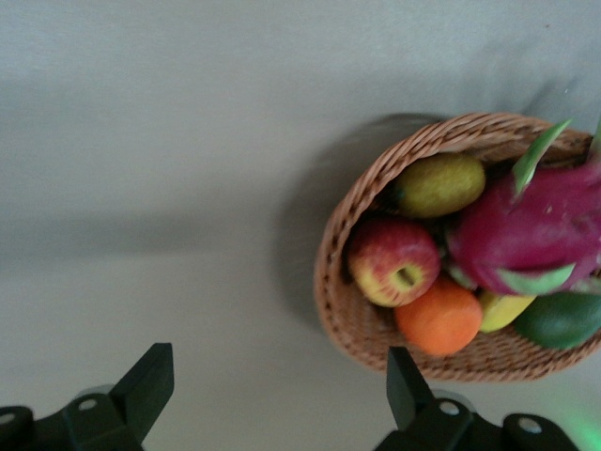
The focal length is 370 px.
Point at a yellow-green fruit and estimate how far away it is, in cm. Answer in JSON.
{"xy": [441, 183], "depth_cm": 26.1}
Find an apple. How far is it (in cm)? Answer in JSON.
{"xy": [392, 258], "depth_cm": 27.0}
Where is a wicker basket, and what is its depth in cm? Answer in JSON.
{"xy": [362, 328], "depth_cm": 32.9}
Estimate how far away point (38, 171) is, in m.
0.269
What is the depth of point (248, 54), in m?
0.263
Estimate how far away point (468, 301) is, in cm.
30.3
